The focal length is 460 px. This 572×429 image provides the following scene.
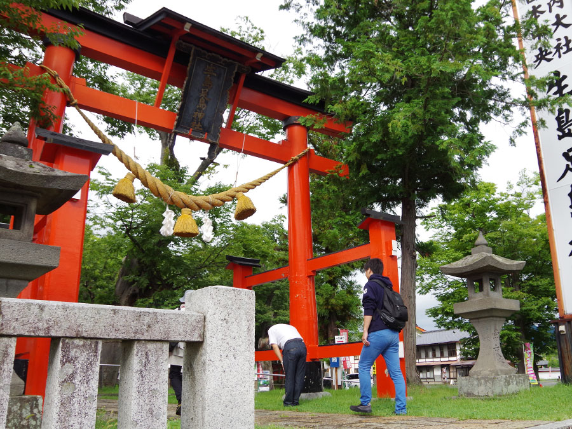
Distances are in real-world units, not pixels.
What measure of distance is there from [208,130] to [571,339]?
28.9 ft

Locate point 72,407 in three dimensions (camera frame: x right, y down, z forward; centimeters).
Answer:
(-97, 88, 210)

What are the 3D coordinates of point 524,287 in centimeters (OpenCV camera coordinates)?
(982, 301, 1891)

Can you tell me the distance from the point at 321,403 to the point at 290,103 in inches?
270

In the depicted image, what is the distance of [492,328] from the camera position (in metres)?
8.23

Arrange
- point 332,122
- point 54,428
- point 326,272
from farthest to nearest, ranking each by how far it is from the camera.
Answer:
point 326,272, point 332,122, point 54,428

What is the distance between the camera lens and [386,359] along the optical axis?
5.19 meters

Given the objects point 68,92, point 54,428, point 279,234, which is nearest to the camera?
point 54,428

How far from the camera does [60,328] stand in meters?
2.10

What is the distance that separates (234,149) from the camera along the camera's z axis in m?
10.2

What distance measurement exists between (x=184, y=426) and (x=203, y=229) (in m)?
5.81

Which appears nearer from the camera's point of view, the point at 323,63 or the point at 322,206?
the point at 323,63

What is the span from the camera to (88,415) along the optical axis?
7.00ft

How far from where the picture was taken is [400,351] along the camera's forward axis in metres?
7.44

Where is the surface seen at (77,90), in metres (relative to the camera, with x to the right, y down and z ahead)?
(-3.84, -2.29, 8.48)

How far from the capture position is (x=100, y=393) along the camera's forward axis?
493 inches

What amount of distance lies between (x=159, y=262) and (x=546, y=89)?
11.2 m

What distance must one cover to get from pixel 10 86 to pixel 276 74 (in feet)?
38.4

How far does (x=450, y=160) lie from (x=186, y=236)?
482 cm

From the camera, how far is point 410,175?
965 centimetres

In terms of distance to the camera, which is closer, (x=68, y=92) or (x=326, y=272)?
(x=68, y=92)

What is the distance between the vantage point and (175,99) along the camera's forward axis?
17.2 metres

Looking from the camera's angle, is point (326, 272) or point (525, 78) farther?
point (326, 272)
